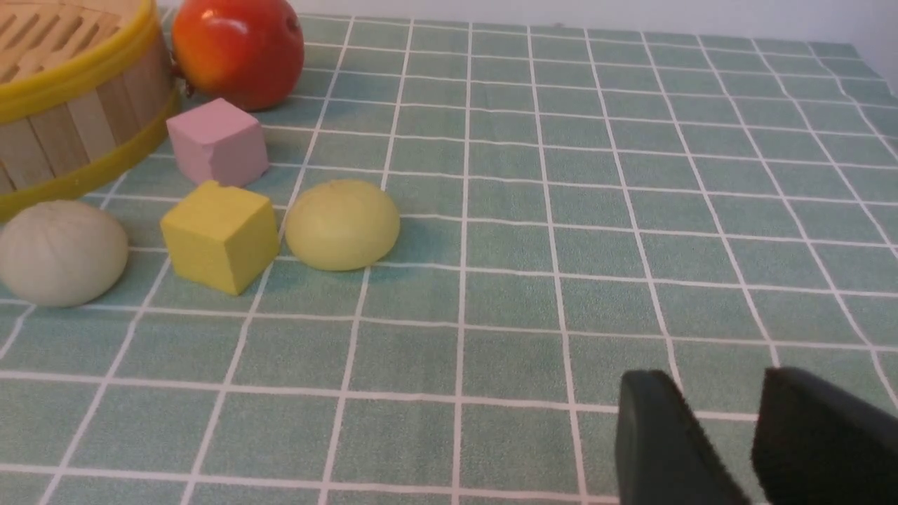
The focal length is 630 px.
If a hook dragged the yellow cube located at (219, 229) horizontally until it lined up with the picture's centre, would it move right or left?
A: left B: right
B
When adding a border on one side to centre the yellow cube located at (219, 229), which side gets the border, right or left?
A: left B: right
A
